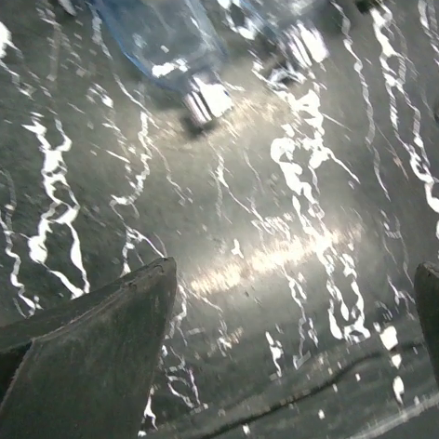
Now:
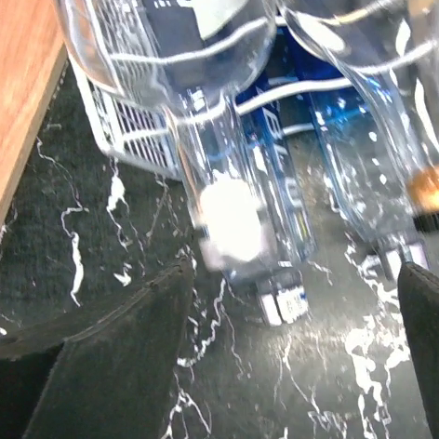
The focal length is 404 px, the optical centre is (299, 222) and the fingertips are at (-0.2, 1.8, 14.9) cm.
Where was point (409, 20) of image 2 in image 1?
out of view
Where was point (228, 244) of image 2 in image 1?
out of view
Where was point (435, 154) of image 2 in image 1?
out of view
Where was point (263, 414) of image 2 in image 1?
[212, 232]
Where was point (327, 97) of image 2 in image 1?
out of view
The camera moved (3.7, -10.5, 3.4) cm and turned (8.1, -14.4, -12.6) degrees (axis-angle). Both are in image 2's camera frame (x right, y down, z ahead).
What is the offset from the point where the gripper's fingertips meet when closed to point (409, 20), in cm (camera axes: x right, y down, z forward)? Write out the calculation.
In image 1: out of view, so can't triangulate
Depth: about 19.9 cm
Right of the camera = (x - centre x) * depth / focal length = (409 - 299) * 19.9 / 404 = 5.4 cm
Down from the camera = (y - centre y) * depth / focal length = (20 - 222) * 19.9 / 404 = -9.9 cm
From the fingertips = (right, down, depth) - fingertips = (5.4, -9.9, 19.9) - (-0.2, 1.8, 14.9) = (5.6, -11.7, 5.0) cm
Is that point where the fingertips would close? no
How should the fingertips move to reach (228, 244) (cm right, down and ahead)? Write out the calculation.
In image 1: out of view, so can't triangulate
Depth: about 16.4 cm
Right of the camera = (x - centre x) * depth / focal length = (228 - 299) * 16.4 / 404 = -2.9 cm
Down from the camera = (y - centre y) * depth / focal length = (244 - 222) * 16.4 / 404 = 0.9 cm
From the fingertips = (right, down, depth) - fingertips = (-2.9, 0.9, 16.4) - (-0.2, 1.8, 14.9) = (-2.7, -0.9, 1.5) cm
Is that point where the fingertips would close? no
